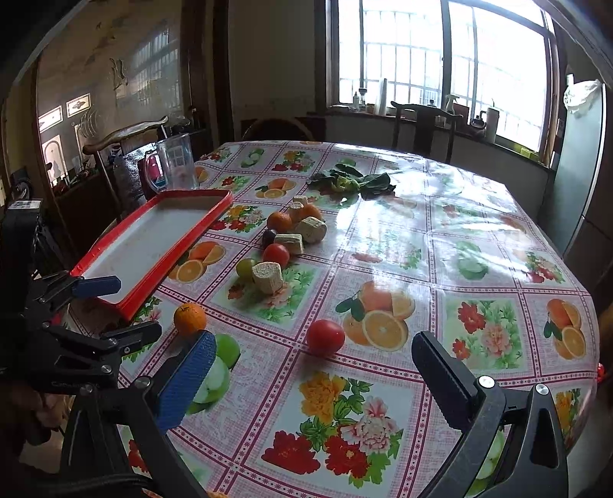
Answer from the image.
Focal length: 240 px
the red tomato at 324,334 - width - 3.3 centimetres
the red-rimmed white tray at 141,249 z-depth - 32.3 centimetres
the red tomato at 324,334 observed depth - 18.8 centimetres
